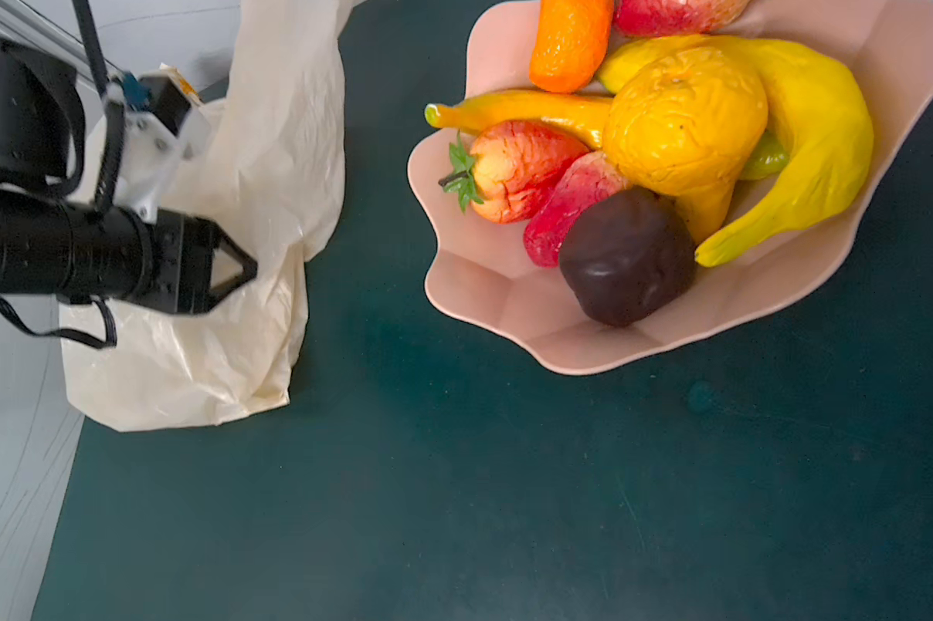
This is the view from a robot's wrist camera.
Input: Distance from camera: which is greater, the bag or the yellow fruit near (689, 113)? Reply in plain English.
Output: Of the two, the bag and the yellow fruit near (689, 113), the farther is the bag.
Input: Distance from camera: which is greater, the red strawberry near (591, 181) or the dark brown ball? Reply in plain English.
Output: Of the two, the red strawberry near (591, 181) and the dark brown ball, the farther is the red strawberry.
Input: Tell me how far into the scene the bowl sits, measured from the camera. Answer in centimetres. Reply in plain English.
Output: Seen from the camera, the bowl lies at a depth of 21 centimeters.
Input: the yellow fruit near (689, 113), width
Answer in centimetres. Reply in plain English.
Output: The real-world width of the yellow fruit near (689, 113) is close to 6 centimeters.
